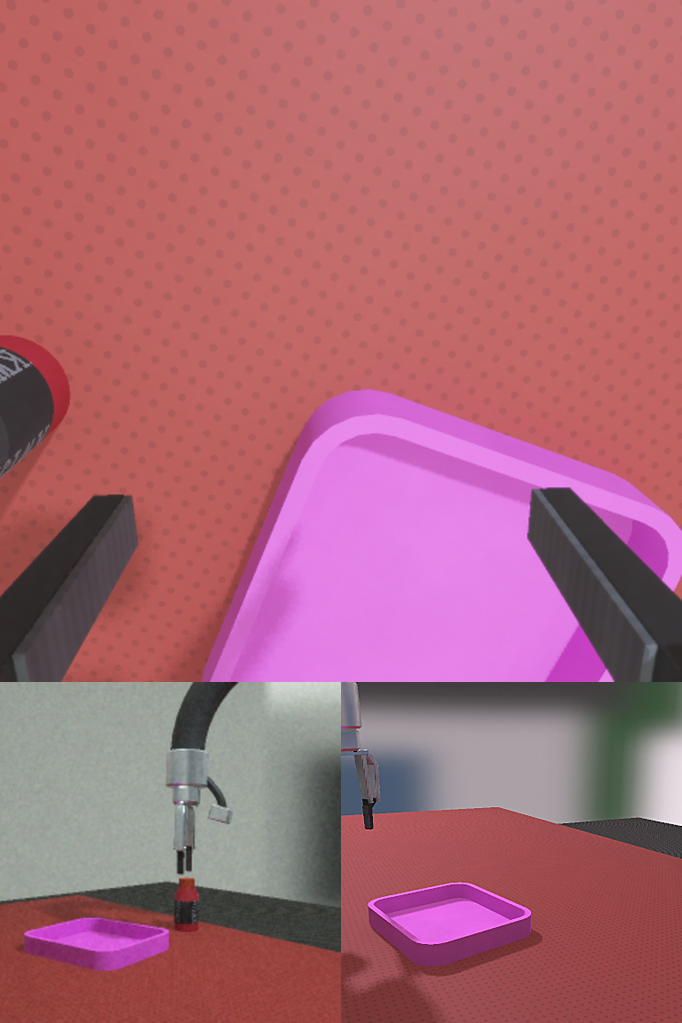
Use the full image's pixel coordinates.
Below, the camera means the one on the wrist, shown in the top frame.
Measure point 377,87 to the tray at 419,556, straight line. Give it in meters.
~0.203 meters
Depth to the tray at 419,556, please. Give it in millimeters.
The tray at 419,556 sits about 243 millimeters away.
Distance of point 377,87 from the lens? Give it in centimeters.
Roughly 19.4 centimeters from the viewpoint.
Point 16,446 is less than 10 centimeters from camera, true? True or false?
false
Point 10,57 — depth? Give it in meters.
Roughly 0.182 meters from the viewpoint.
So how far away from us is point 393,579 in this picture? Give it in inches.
Its depth is about 9.7 inches.
